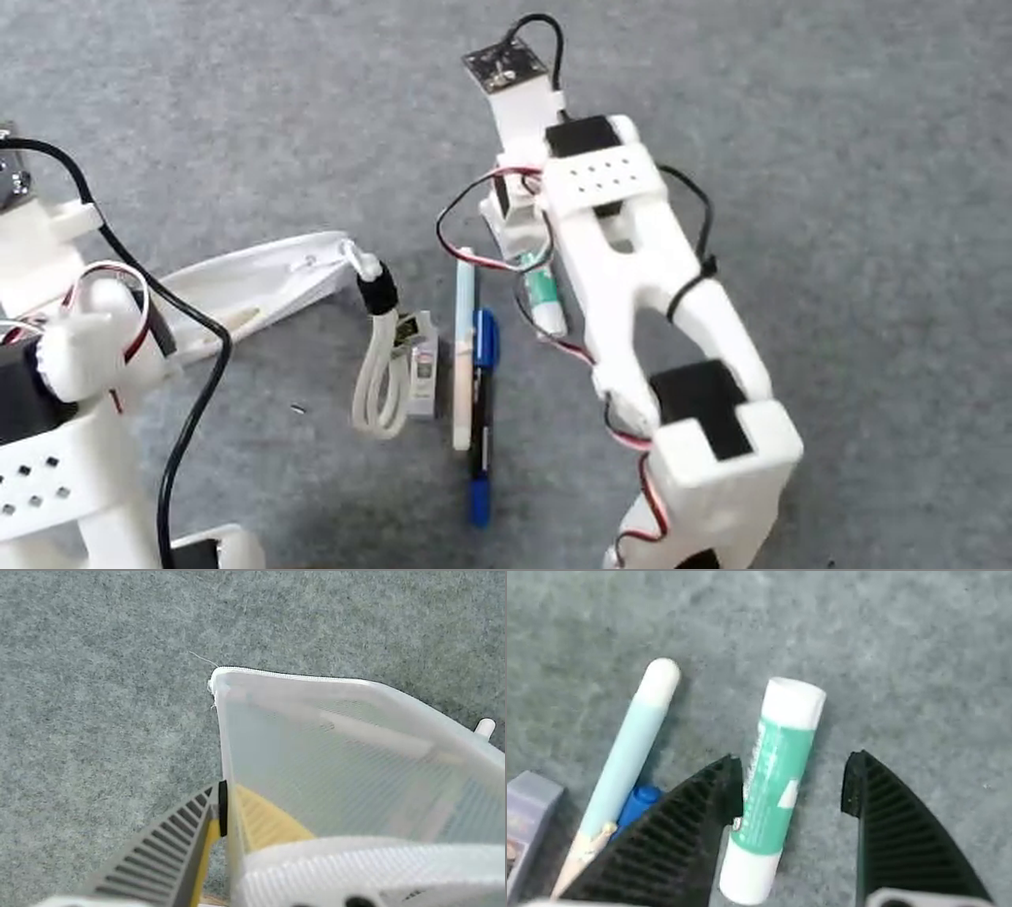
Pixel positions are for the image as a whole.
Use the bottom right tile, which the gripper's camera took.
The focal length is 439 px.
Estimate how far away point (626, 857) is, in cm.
9.2
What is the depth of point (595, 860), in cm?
9.1
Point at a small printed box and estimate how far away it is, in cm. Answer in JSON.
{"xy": [509, 837], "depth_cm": 15.2}
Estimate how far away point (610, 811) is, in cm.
15.4
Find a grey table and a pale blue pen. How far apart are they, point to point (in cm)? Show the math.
Grey table: at (936, 600), depth ≈ 14.6 cm
Pale blue pen: at (626, 756), depth ≈ 15.0 cm
Gap in the image plane ≈ 11.6 cm
Depth gap = 15.0 - 14.6 = 0.4 cm
Distance = sqrt(gap in the image plane^2 + depth gap^2) = sqrt(11.6^2 + 0.4^2) = 11.6 cm
